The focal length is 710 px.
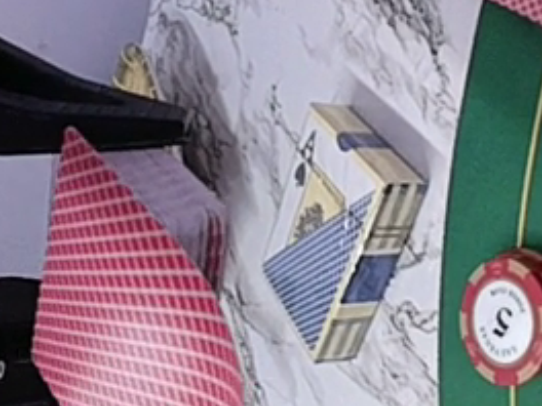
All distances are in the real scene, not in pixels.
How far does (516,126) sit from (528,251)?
4.0 cm

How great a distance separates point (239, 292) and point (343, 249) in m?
0.147

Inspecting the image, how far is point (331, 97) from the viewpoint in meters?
0.320

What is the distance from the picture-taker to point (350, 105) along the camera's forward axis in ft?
1.005

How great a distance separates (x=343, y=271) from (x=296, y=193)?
0.049 m

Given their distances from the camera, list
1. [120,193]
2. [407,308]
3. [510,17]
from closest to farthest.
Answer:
[120,193], [510,17], [407,308]

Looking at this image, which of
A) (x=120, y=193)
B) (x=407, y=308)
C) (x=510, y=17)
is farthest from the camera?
(x=407, y=308)

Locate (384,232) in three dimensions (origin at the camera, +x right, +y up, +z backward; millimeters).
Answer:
(43, -11, -264)

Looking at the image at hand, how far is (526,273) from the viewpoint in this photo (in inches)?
7.86

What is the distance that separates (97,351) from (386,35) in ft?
0.632

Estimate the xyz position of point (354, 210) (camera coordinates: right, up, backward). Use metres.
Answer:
(0.031, -0.003, -0.267)

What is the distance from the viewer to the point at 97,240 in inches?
5.33

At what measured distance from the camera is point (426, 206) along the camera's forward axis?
261 millimetres

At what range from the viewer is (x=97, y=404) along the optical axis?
14.0cm

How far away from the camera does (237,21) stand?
1.363ft

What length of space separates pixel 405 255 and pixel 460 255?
3.4cm

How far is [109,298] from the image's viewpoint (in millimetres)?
133

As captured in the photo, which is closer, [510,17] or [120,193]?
[120,193]

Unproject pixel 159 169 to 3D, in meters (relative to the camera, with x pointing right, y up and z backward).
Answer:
(-0.022, 0.007, -0.139)

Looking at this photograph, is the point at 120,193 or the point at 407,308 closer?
the point at 120,193

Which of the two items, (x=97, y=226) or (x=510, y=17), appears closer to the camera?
(x=97, y=226)

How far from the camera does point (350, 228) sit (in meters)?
0.271

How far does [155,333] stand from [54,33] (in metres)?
0.539
